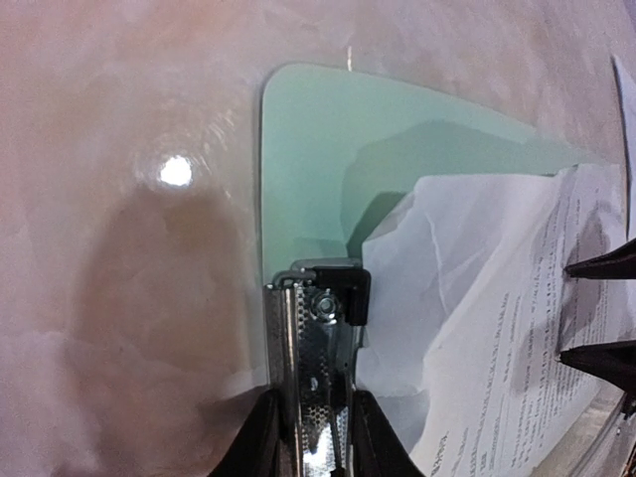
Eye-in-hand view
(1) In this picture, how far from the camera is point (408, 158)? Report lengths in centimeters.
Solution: approx. 11.3 centimeters
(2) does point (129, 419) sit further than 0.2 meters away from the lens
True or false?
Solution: false
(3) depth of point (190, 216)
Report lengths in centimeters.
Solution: approx. 8.6 centimeters
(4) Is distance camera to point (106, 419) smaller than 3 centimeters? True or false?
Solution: false
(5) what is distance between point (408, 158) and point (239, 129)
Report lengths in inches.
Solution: approx. 2.3 inches
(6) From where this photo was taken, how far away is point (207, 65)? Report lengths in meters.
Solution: approx. 0.086 meters
